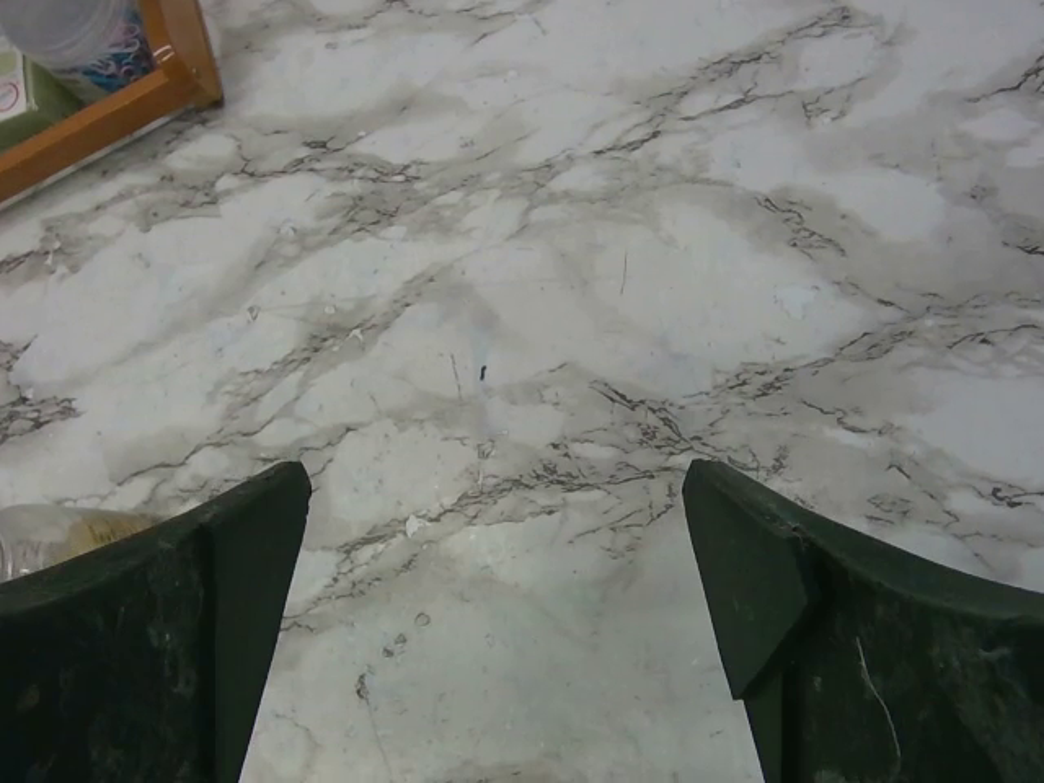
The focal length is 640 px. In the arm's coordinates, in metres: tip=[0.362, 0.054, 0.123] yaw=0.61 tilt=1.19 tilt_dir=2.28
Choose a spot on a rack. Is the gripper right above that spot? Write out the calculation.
Rack: pixel (186, 80)
Spot straight below the gripper: (570, 521)
Gap right in the image ≈ -0.181 m
Gap up in the image ≈ 0.218 m
Image right, in the arm's axes = (cos(yaw), sin(yaw)) = (cos(0.61), sin(0.61)) = (0.820, 0.573)
Image up, in the arm's axes = (-sin(yaw), cos(yaw)) = (-0.573, 0.820)
Move = gap right × image right + gap up × image up = -0.181 × (0.820, 0.573) + 0.218 × (-0.573, 0.820) = (-0.273, 0.075) m
Goal = tip + move = (0.362, 0.054) + (-0.273, 0.075) = (0.089, 0.129) m
Length of the move = √((-0.273)² + 0.075²) = 0.283 m
Lined up (within 0.02 m)? 0.283 ≥ 0.02, so no
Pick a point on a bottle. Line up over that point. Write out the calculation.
Bottle: pixel (88, 41)
Spot straight below the gripper: (570, 521)
Gap right in the image ≈ -0.223 m
Gap up in the image ≈ 0.233 m
Image right, in the arm's axes = (cos(yaw), sin(yaw)) = (cos(0.61), sin(0.61)) = (0.820, 0.573)
Image up, in the arm's axes = (-sin(yaw), cos(yaw)) = (-0.573, 0.820)
Move = gap right × image right + gap up × image up = -0.223 × (0.820, 0.573) + 0.233 × (-0.573, 0.820) = (-0.316, 0.063) m
Goal = tip + move = (0.362, 0.054) + (-0.316, 0.063) = (0.046, 0.117) m
Length of the move = √((-0.316)² + 0.063²) = 0.322 m
Already lined up (within 0.02 m)? 0.322 ≥ 0.02, so no
